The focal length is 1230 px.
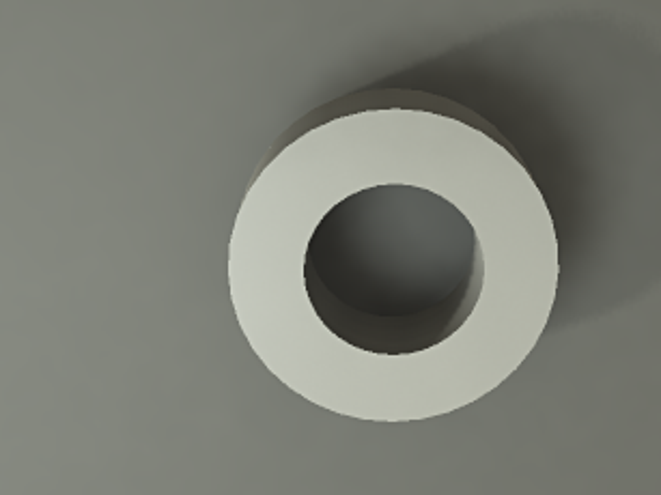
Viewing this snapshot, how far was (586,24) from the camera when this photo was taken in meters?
0.221

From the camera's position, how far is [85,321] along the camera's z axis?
0.242m

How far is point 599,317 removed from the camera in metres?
0.239

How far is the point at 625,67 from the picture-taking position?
0.223 meters
